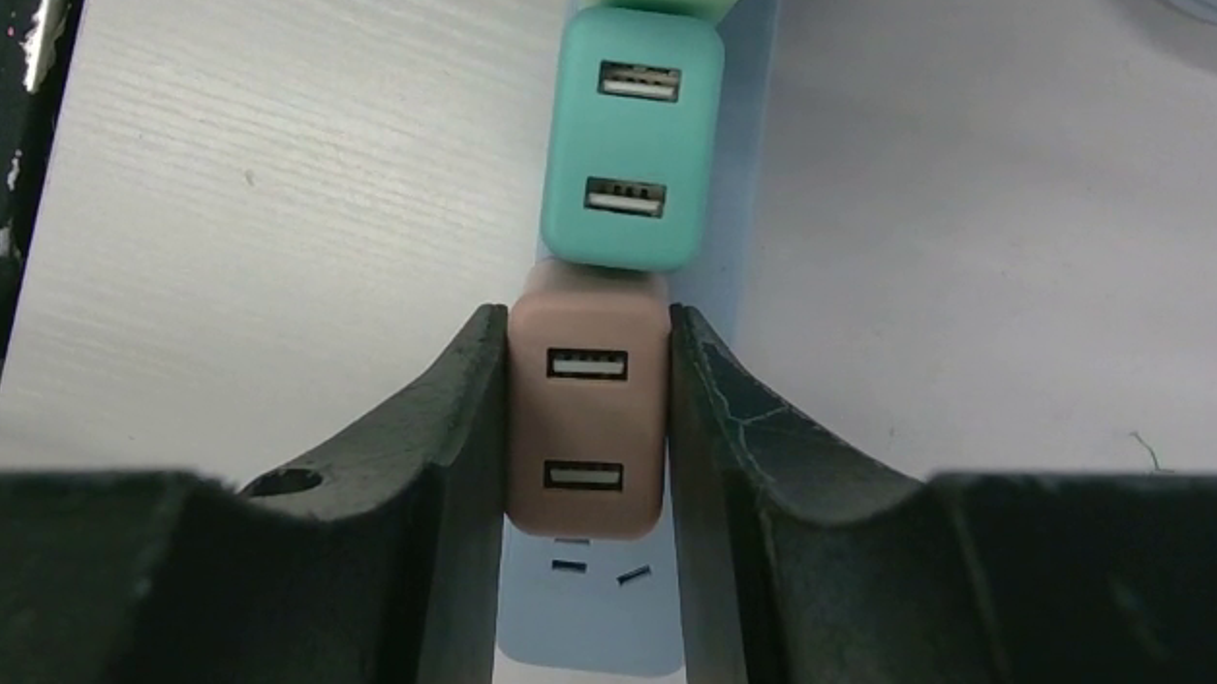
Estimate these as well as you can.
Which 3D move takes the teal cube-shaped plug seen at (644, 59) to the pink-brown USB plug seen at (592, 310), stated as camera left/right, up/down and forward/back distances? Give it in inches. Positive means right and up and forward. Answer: (-0.3, -1.5, -0.1)
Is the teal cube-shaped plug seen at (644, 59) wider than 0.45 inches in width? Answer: Yes
